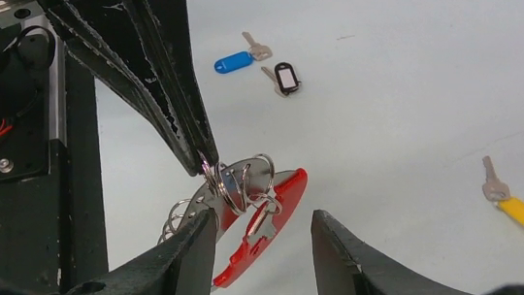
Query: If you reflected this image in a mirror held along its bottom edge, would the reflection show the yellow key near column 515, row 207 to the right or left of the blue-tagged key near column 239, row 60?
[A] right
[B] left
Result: [A]
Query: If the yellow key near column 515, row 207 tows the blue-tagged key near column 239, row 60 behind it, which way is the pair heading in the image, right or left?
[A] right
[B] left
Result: [A]
